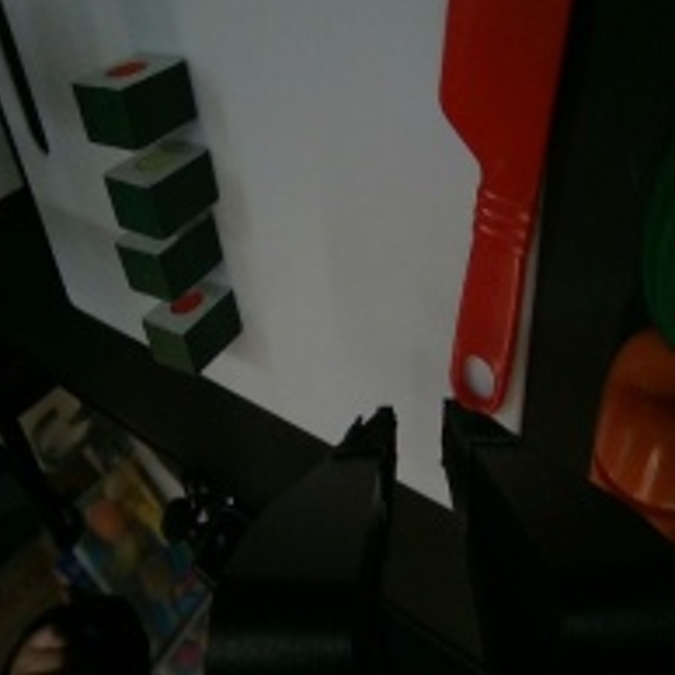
estimated 3D distance, the spot at (172,168) to the spot at (353,15) (centimetres) = 11
range to the red knife at (495,130) (centimetres) = 18
the spot at (346,544) depth (from camera) (centimetres) = 8
farther from lens, the spot at (158,116) or the spot at (179,380) = spot at (179,380)
the red knife at (495,130) to the spot at (346,544) dist (centimetres) = 14
nearest to cam (the spot at (353,15)|the spot at (346,210)) = spot at (353,15)
the spot at (172,168) distance to camera (centimetres) = 28
